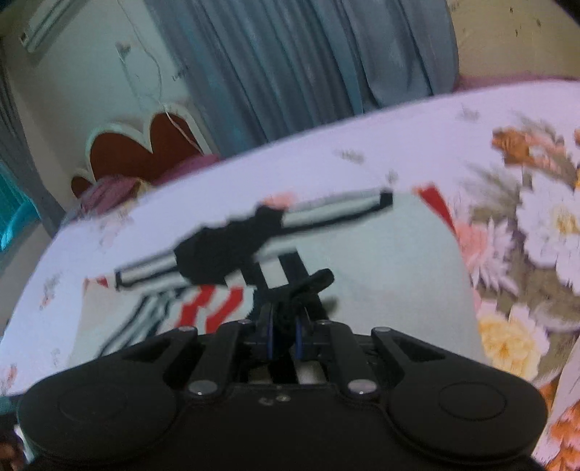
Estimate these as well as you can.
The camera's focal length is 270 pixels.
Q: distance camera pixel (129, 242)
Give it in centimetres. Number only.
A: 43.9
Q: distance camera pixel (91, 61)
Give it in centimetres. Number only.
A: 111.5
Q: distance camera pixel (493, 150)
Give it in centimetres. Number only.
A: 25.0
